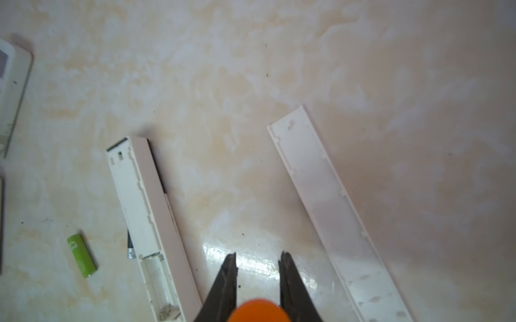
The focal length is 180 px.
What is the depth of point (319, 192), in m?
0.127
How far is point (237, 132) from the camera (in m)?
0.146
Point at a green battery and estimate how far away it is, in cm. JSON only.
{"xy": [76, 243], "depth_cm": 18.8}
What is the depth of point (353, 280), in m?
0.121
